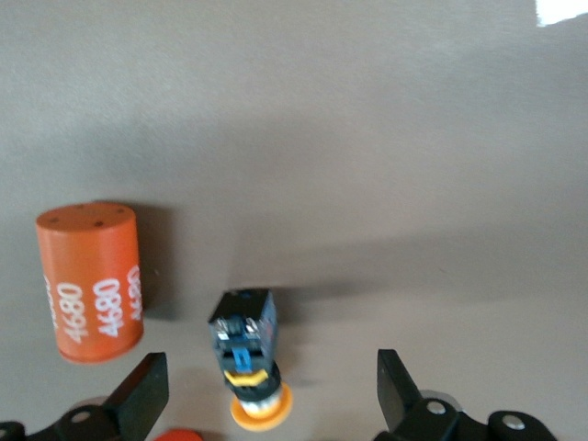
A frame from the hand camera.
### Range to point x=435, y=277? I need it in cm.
20.3

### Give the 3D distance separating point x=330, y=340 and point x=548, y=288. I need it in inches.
5.1

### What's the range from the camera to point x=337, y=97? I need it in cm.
17.3

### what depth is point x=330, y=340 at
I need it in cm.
22.5

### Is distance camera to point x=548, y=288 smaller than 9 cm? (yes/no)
No.

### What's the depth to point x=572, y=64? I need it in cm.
15.9

